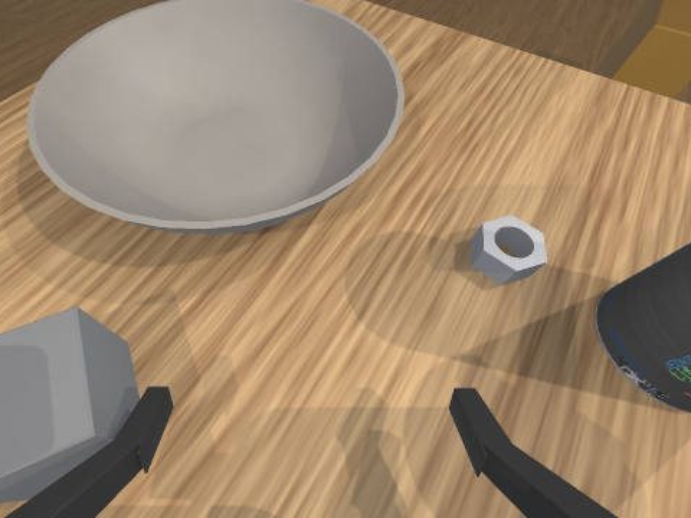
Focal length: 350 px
<question>Which sits further from the lens, the nut @ x=513, y=241 or the bowl @ x=215, y=112? Reply in plain English.</question>
<answer>The bowl is the more distant one.</answer>
<question>Can you tell how far the block @ x=23, y=410 is from the camera, in cm? Reply in plain English.</question>
<answer>Its depth is about 8.3 centimeters.</answer>
<question>Camera-to-point x=144, y=374 range, in cm? Reply in plain English.</question>
<answer>It's about 12.8 centimeters away.</answer>
